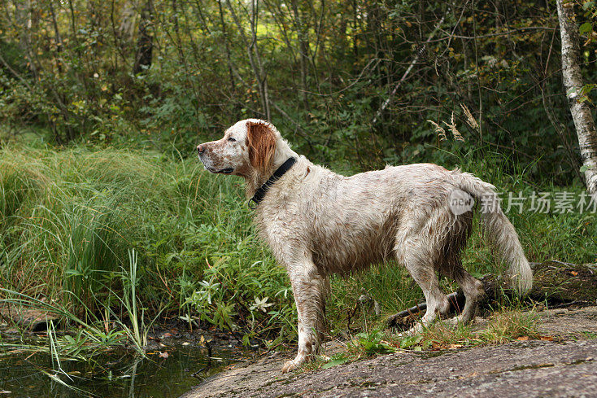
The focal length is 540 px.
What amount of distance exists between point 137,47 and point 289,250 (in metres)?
7.40

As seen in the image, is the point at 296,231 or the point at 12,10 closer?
the point at 296,231

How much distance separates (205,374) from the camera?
4071mm

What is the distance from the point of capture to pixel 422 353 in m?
2.89

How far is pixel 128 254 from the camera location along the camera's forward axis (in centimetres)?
530

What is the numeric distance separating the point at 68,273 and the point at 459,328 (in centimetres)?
336

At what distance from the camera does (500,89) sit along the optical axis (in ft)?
23.1

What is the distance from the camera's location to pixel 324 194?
12.7 feet

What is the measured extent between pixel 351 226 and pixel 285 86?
228 inches

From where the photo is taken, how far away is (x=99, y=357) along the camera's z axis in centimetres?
442

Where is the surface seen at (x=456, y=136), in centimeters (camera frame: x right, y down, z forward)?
(151, -60, 515)

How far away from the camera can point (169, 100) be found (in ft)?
27.1

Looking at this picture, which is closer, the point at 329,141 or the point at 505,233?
the point at 505,233

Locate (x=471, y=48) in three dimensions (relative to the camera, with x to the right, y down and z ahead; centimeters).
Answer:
(248, -216, 777)

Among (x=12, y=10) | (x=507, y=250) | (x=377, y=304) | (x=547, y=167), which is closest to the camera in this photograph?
(x=507, y=250)

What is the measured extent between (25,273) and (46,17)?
585 cm

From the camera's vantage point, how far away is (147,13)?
8.73m

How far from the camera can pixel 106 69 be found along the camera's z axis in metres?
9.85

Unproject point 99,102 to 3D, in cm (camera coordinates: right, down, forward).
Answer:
(-337, -164, 925)

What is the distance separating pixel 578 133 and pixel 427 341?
10.4ft

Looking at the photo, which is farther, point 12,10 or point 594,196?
point 12,10

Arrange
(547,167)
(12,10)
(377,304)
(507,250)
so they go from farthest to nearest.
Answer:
1. (12,10)
2. (547,167)
3. (377,304)
4. (507,250)

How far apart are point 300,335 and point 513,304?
157cm
